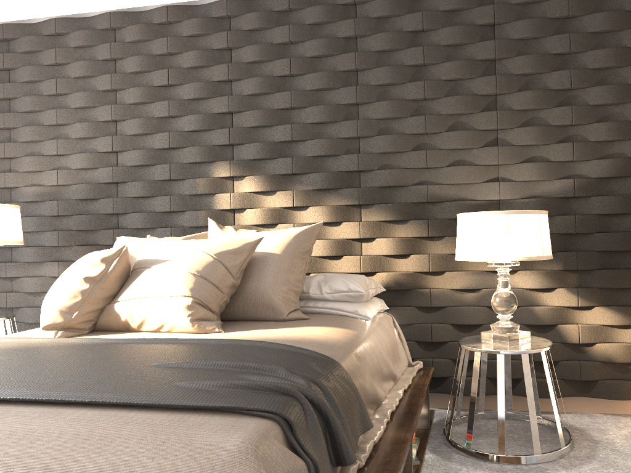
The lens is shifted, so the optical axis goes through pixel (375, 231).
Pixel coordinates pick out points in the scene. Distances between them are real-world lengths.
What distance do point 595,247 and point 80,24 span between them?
3492mm

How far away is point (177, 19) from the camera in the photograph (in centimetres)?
340

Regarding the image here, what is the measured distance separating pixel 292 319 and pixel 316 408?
41.8 inches

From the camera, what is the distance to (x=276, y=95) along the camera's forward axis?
129 inches

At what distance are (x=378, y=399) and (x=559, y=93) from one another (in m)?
1.94

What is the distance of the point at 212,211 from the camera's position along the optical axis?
10.9ft

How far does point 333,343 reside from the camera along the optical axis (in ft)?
6.93

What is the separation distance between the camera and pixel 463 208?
120 inches

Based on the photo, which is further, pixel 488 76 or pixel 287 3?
pixel 287 3

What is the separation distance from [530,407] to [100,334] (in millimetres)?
1878

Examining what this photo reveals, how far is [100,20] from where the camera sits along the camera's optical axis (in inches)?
138

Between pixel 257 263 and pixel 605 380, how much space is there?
1950 millimetres

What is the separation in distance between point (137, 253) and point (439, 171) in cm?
168

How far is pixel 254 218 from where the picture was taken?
3.28 meters

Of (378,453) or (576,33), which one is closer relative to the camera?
(378,453)

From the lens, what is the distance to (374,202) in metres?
3.16

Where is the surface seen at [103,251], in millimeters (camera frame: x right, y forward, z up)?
(-1159, 2315, -87)

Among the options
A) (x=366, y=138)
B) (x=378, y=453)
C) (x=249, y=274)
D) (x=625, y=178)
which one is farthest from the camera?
(x=366, y=138)

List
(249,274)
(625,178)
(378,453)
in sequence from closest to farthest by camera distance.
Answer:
(378,453), (249,274), (625,178)

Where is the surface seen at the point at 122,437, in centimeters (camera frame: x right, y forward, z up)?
(-55, 118, -45)

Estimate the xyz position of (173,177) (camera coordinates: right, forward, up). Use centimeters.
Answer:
(-126, 338, 34)

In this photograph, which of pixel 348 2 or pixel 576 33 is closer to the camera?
pixel 576 33

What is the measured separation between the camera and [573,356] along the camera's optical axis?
2.97 meters
